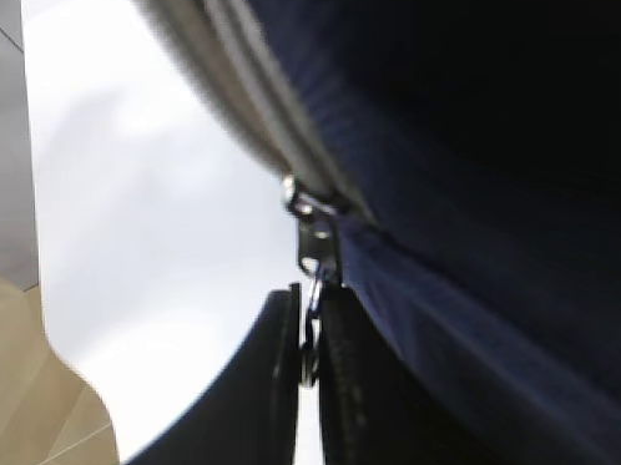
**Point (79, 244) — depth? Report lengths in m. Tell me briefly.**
Looks like 0.286 m.

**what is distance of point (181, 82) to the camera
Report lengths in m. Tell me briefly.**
0.327 m from the camera.

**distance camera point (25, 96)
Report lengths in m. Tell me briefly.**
The camera is 1.149 m from point (25, 96).

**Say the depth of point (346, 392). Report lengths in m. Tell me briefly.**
About 0.083 m.

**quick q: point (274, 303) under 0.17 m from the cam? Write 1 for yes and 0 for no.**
1

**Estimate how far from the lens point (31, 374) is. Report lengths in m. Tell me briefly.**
Roughly 1.369 m from the viewpoint.

